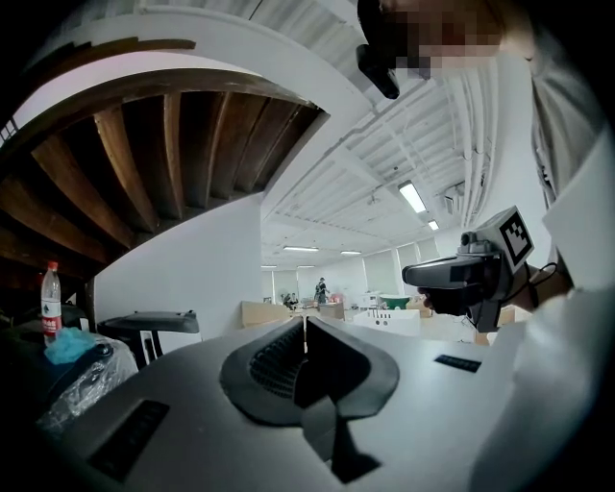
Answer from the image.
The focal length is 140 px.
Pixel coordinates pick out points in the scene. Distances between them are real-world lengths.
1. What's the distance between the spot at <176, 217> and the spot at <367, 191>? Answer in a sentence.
Taking depth into account, the spot at <176, 217> and the spot at <367, 191> are 2.50 metres apart.
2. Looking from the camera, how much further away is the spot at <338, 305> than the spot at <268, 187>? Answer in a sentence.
The offset in depth of the spot at <338, 305> relative to the spot at <268, 187> is 3.18 metres.
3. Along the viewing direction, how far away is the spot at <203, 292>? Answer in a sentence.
From where the picture was taken, the spot at <203, 292> is about 1.17 metres away.
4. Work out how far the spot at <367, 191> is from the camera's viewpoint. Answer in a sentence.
The camera sees the spot at <367, 191> at a depth of 2.13 metres.
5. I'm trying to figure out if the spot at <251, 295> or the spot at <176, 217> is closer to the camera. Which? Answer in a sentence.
Between the spot at <176, 217> and the spot at <251, 295>, the nearer to the camera turns out to be the spot at <176, 217>.
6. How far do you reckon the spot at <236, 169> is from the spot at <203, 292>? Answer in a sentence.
The spot at <236, 169> and the spot at <203, 292> sit about 1.16 metres from each other.
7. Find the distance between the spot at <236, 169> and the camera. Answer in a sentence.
The distance from the camera to the spot at <236, 169> is 1.08 metres.
